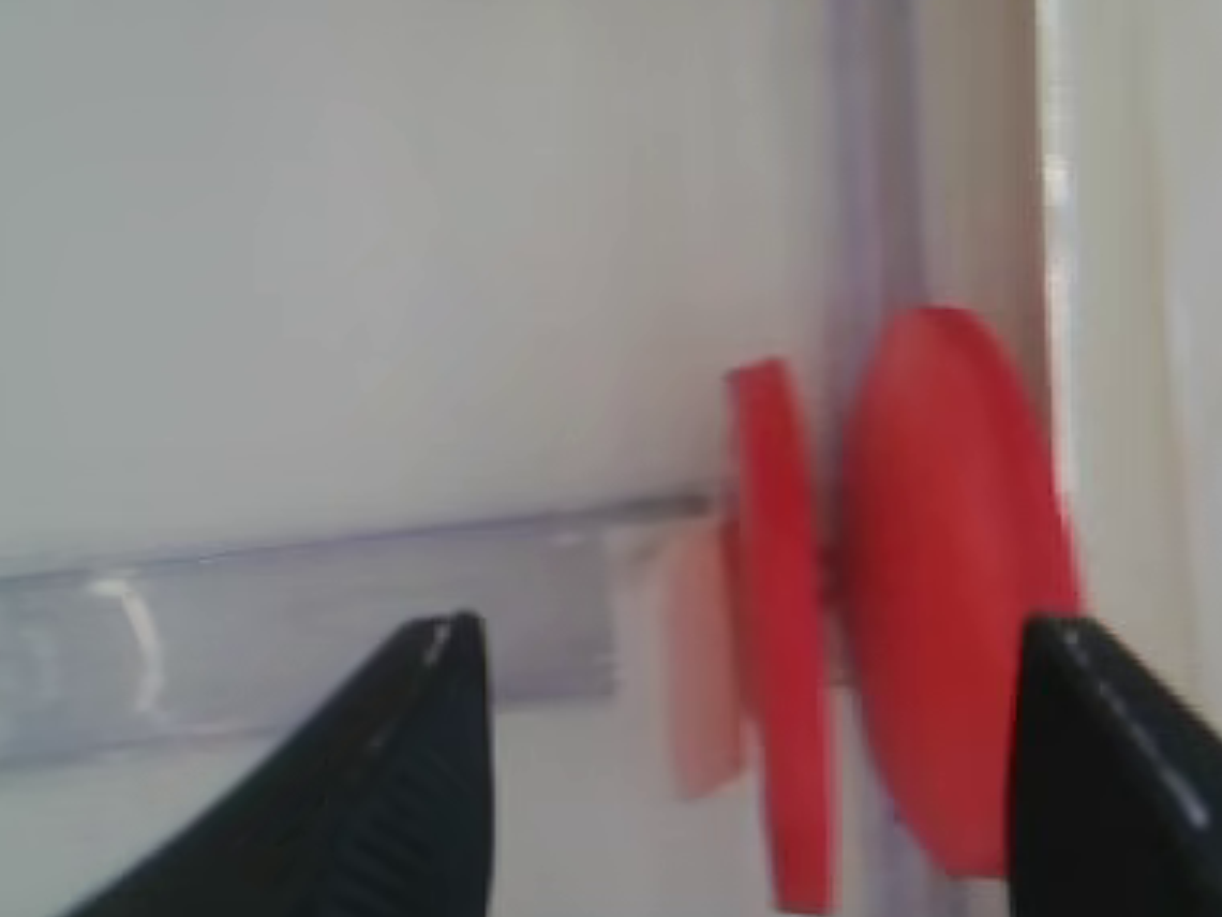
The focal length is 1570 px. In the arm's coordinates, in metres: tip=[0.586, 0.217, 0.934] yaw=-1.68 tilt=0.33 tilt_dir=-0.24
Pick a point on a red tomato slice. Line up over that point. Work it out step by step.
Red tomato slice: pixel (956, 548)
Spot straight below the gripper: (715, 499)
Gap right in the image ~ 0.032 m
Gap up in the image ~ -0.007 m
Image right, in the arm's axes = (cos(yaw), sin(yaw)) = (cos(-1.68), sin(-1.68)) = (-0.109, -0.994)
Image up, in the arm's axes = (-sin(yaw), cos(yaw)) = (0.994, -0.109)
Move = gap right * image right + gap up * image up = 0.032 * (-0.109, -0.994) + (-0.007) * (0.994, -0.109) = (-0.010, -0.031) m
Target = tip + move = (0.586, 0.217) + (-0.010, -0.031) = (0.576, 0.186) m
Distance to move = sqrt((-0.010)**2 + (-0.031)**2) = 0.033 m
Lined up already (within 0.02 m)? 0.033 >= 0.02, so no
